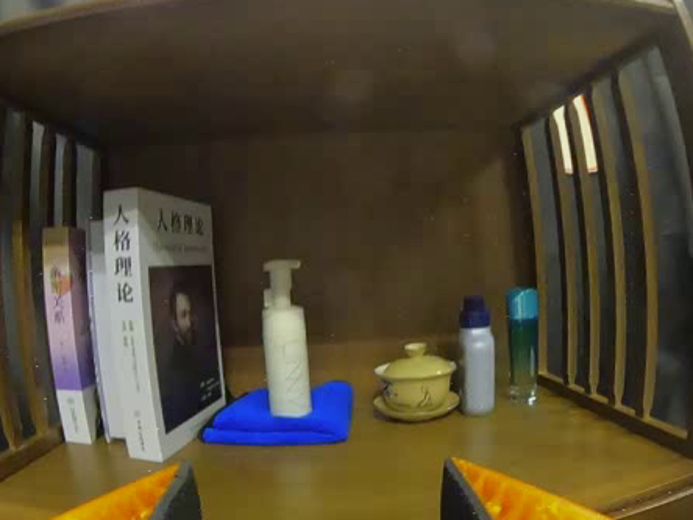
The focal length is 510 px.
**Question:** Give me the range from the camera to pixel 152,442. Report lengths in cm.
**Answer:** 38.7

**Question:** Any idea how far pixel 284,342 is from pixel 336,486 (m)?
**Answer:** 0.186

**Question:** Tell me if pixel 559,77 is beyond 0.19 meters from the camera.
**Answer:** Yes.

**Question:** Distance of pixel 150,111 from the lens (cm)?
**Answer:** 45.6

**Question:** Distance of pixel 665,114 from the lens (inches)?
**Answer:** 41.9

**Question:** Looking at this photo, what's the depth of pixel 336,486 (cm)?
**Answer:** 34.7

